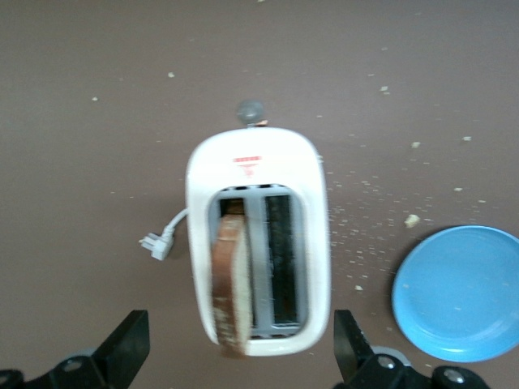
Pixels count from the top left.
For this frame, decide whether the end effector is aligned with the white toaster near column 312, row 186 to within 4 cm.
No
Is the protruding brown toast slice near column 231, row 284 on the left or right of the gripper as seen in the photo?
It's left for the protruding brown toast slice near column 231, row 284.
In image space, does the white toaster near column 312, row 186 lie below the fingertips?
No.
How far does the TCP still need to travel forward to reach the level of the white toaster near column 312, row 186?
Roughly 12.2 cm ahead of the tips.
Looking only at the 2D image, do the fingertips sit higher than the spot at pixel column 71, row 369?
Yes.
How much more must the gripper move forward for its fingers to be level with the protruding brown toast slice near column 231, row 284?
The protruding brown toast slice near column 231, row 284 is 5.8 cm ahead.
